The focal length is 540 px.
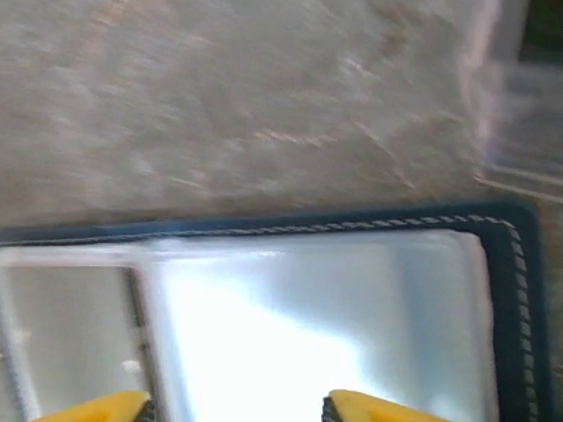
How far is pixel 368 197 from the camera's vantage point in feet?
0.352

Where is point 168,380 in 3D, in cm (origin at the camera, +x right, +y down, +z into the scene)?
(-2.7, 4.1, 12.7)

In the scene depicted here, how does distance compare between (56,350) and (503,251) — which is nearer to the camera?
(503,251)

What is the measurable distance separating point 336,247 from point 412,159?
0.022m

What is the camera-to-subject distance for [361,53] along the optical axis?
102mm

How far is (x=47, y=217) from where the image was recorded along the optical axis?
15.1 cm

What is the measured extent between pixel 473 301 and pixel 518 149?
2.9 cm

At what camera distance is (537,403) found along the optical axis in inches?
3.90

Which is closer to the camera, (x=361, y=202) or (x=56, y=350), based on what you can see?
(x=361, y=202)

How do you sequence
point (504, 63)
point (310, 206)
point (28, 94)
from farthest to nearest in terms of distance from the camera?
point (28, 94) > point (310, 206) > point (504, 63)

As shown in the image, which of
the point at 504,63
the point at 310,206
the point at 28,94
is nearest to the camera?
the point at 504,63

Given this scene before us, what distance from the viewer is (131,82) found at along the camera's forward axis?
12.7 centimetres

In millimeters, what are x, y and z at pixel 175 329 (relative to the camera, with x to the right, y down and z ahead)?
(-25, 28, 123)

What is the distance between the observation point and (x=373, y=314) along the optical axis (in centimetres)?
10.5

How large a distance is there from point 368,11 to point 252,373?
77 mm

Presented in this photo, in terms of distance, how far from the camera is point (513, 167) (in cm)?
9.5

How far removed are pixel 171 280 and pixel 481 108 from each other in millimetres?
73

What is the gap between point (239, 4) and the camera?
4.33 inches

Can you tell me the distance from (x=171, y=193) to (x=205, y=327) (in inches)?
1.32

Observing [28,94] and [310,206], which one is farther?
[28,94]

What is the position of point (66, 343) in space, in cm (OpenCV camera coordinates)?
(-6.0, 3.7, 14.3)

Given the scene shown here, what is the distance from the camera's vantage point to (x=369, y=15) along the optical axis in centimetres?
9.9
